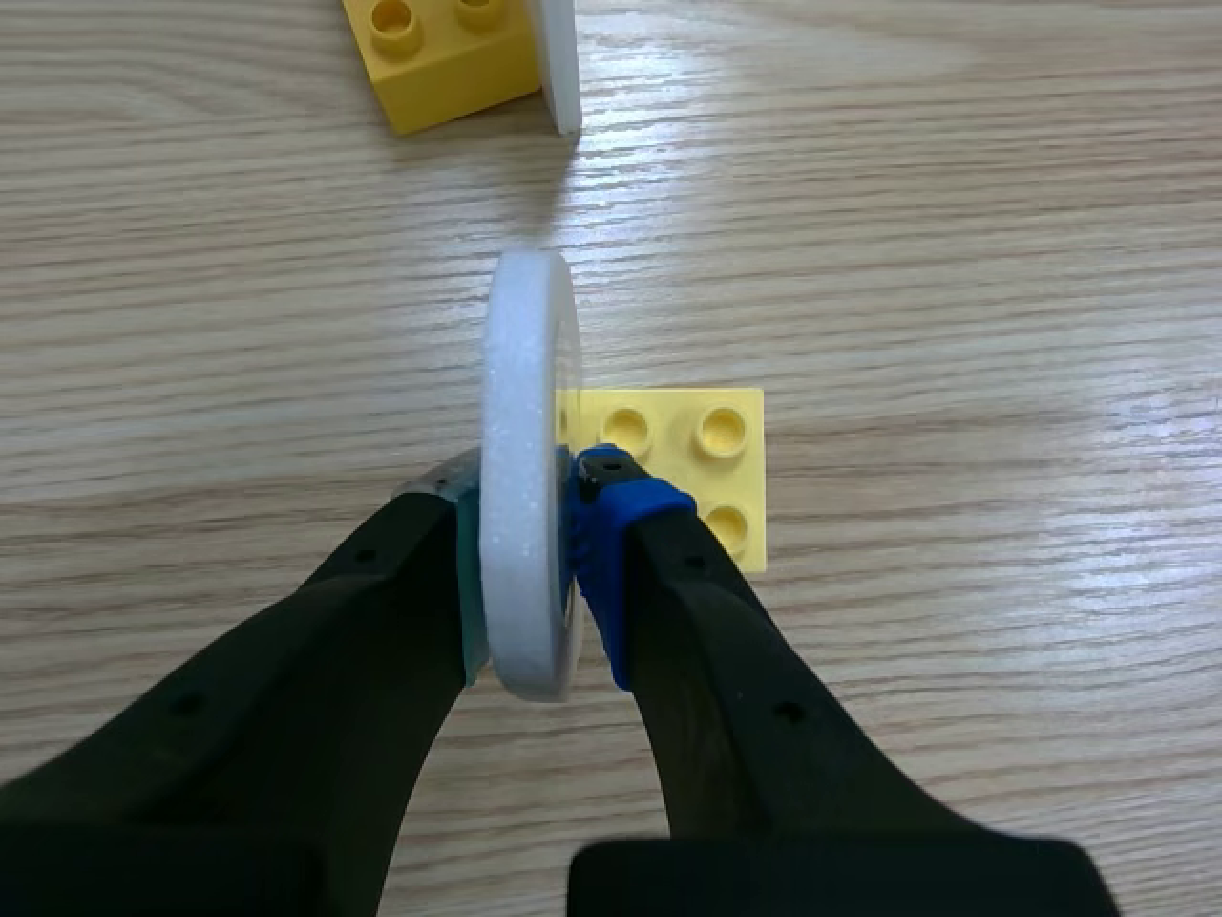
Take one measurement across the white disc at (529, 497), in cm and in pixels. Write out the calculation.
True span ~ 5.4 cm
Edge pixels: (529, 251), (529, 698)
Span in the image = 698 - 251 = 447 px
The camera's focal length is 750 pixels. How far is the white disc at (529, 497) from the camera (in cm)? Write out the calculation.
Distance from the camera = focal length * true span / span in the image = 750 * 5.4 / 447 = 9.1 cm
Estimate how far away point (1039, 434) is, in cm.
17.1
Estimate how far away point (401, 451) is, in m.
0.154
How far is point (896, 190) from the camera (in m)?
0.175
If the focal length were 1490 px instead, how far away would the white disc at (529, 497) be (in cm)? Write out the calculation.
Distance from the camera = focal length * true span / span in the image = 1490 * 5.4 / 447 = 18.0 cm
